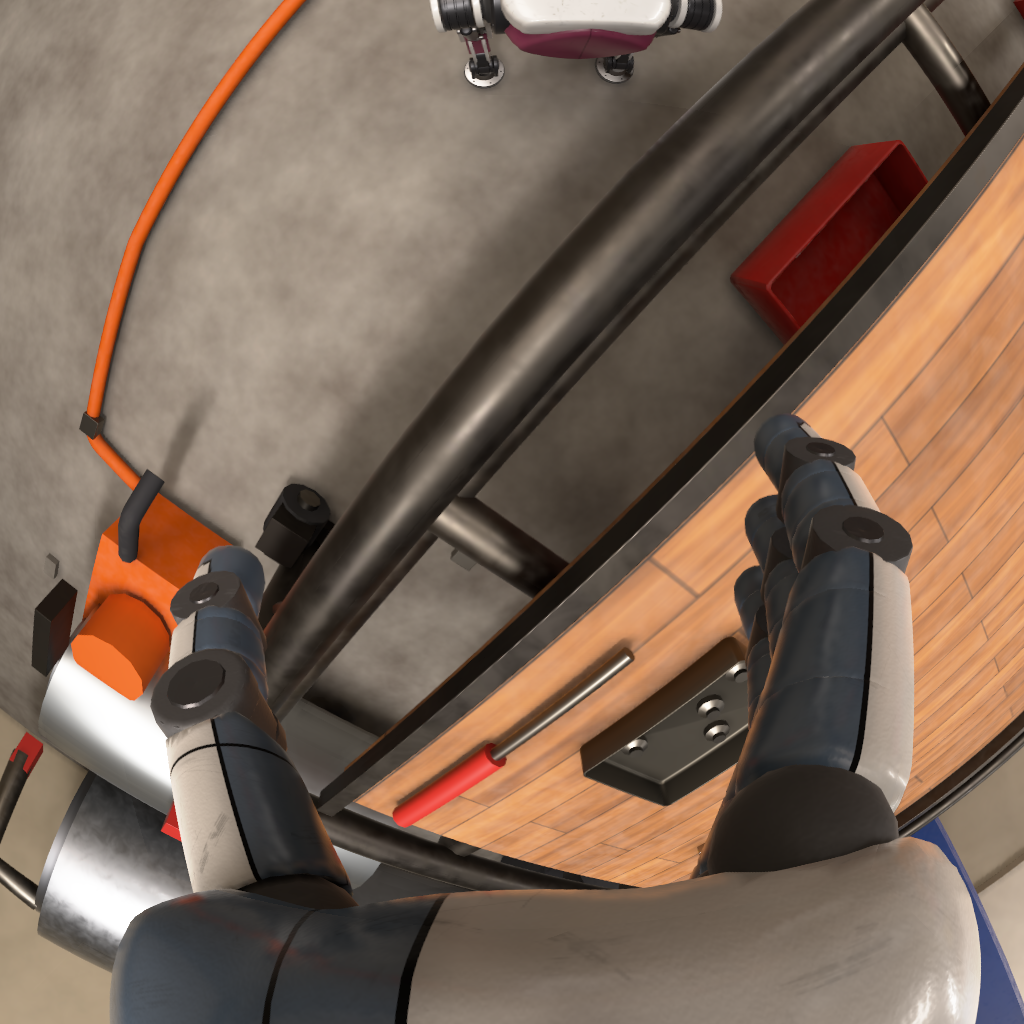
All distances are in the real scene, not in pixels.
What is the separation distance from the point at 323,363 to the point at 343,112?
67.9cm

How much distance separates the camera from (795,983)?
0.065 ft

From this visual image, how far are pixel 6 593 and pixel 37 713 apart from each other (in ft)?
3.433

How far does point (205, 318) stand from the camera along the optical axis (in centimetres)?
124.2

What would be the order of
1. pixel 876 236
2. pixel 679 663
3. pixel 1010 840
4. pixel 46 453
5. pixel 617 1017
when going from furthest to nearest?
pixel 1010 840
pixel 46 453
pixel 876 236
pixel 679 663
pixel 617 1017

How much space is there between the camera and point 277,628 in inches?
25.27

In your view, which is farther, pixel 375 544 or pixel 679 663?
pixel 679 663

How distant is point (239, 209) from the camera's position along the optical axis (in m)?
1.107

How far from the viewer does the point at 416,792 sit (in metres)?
0.764

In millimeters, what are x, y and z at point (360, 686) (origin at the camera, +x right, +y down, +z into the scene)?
(-586, 675, 1921)

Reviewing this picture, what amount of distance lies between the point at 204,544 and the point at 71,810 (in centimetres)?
130.2

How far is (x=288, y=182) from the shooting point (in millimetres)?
1088

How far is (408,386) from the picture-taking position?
1.376 metres

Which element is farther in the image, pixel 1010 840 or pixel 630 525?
pixel 1010 840

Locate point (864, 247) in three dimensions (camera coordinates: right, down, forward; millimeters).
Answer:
(1028, -771, 1174)

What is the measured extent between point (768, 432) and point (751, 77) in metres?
0.484

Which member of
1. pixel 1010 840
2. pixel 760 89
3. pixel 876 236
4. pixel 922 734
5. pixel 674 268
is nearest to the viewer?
pixel 760 89

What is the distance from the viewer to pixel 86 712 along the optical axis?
1.123m

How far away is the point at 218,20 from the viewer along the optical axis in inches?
32.25

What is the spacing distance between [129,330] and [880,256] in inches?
68.57

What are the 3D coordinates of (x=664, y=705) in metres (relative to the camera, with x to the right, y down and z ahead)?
(0.195, 0.247, 0.628)

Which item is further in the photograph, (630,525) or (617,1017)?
(630,525)

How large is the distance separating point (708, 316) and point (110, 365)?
5.833 ft
